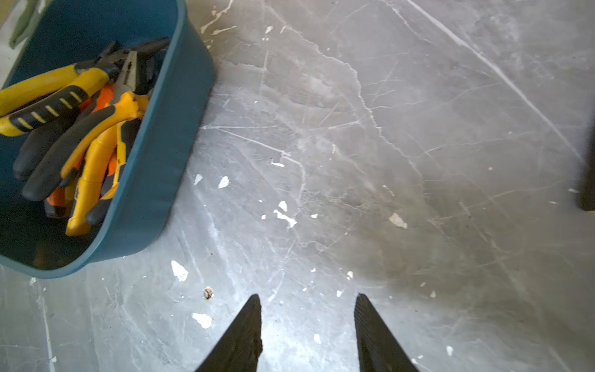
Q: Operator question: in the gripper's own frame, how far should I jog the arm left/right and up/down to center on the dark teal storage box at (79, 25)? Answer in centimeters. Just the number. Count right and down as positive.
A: [-24, -13]
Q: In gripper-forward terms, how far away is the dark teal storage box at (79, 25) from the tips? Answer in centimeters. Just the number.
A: 20
